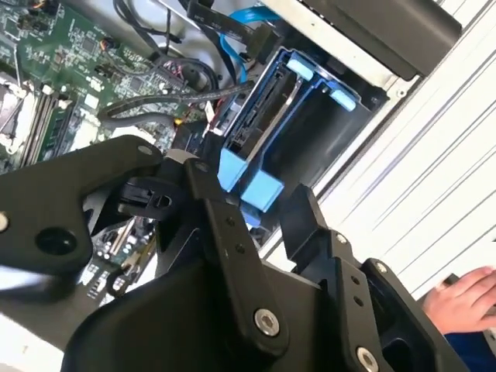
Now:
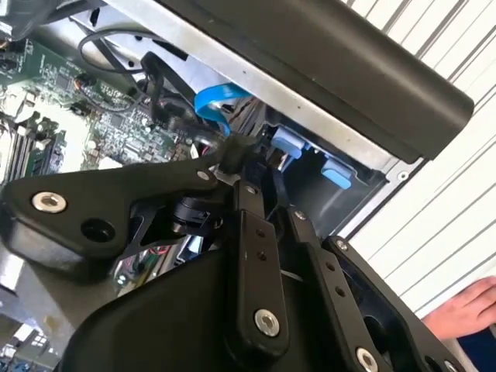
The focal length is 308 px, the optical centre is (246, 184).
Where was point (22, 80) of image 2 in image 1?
[51, 42]
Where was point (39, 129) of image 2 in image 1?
[63, 90]
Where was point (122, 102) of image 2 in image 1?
[142, 66]
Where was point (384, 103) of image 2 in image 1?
[385, 21]
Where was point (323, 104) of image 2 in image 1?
[333, 22]
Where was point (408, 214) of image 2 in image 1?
[405, 187]
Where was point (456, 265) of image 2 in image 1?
[451, 242]
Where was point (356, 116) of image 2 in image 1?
[361, 34]
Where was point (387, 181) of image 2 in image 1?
[388, 98]
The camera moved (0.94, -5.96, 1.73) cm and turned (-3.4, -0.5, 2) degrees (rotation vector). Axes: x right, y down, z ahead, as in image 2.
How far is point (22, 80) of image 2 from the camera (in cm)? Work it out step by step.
In image 1: (51, 42)
Lens distortion: small
Corrected for the turn = (51, 42) rotated by (3.4, 0.5, -2) degrees = (44, 27)
Parallax in y = 27 − 80 = -53 px
Pixels from centre = 27 − 184 = -157 px
Depth = (focal length × move down − pixels from centre × move ahead) / parallax = (308 × (-5.96) − (-157) × 1.73) / (-53) = (-1835.68 − (-271.61)) / (-53) = -1564.07 / (-53) = 29.5 cm
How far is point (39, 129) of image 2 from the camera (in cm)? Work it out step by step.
In image 1: (63, 90)
Lens distortion: small
Corrected for the turn = (63, 90) rotated by (3.4, 0.5, -2) degrees = (60, 77)
Parallax in y = 77 − 129 = -52 px
Pixels from centre = 77 − 184 = -107 px
Depth = (focal length × move down − pixels from centre × move ahead) / parallax = (308 × (-5.96) − (-107) × 1.73) / (-52) = (-1835.68 − (-185.11)) / (-52) = -1650.57 / (-52) = 31.7 cm
